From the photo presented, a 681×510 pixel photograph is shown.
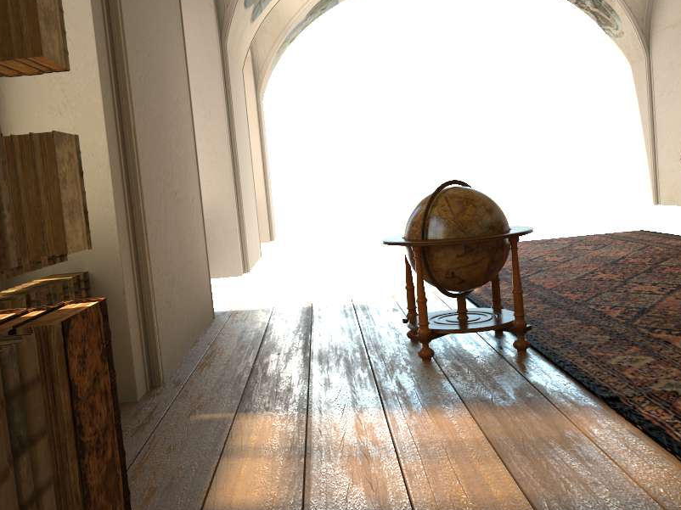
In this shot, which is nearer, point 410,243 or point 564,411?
point 564,411

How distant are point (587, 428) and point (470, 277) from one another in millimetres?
2099

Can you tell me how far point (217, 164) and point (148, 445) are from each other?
917 cm

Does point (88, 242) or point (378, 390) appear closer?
point (88, 242)

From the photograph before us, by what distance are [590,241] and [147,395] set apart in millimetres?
10058

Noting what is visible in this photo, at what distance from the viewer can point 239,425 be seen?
4898mm

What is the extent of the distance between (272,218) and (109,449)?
67.1 feet

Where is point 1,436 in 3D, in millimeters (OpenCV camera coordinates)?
(-562, 301, 1230)

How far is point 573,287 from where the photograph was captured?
8.97 m

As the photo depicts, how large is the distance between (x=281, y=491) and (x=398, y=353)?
9.52 feet

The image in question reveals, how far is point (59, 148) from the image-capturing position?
1598 mm

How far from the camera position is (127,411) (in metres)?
5.43

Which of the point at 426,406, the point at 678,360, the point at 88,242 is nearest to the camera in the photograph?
the point at 88,242

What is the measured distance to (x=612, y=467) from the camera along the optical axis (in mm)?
3750

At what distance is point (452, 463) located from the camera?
13.0ft

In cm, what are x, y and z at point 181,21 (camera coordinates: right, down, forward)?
(-189, -277, 885)

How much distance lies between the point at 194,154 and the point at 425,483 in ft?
19.8

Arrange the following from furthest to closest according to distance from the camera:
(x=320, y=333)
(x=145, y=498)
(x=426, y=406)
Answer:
(x=320, y=333)
(x=426, y=406)
(x=145, y=498)

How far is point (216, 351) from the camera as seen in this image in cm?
725

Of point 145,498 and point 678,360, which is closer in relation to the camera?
point 145,498

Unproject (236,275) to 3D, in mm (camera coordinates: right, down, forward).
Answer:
(-1879, 368, 13529)

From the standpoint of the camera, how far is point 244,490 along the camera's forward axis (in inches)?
151

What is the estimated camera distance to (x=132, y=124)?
19.6 feet
